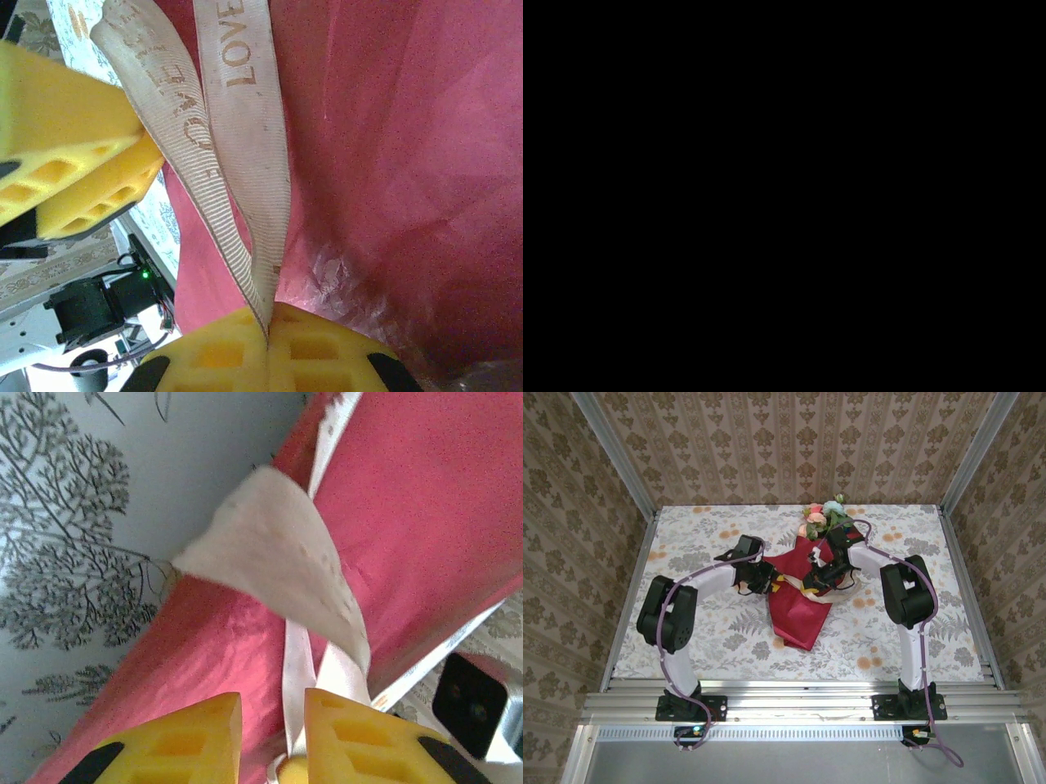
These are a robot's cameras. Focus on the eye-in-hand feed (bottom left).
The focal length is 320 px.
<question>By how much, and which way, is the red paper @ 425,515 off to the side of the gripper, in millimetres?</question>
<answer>I'd say 70 mm right.</answer>
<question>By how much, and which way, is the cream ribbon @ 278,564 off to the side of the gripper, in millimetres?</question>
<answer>I'd say 2 mm right.</answer>
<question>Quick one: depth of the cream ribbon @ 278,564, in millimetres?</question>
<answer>Roughly 97 mm from the viewpoint.</answer>
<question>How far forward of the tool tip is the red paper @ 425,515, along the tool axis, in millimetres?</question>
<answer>Looks like 72 mm.</answer>
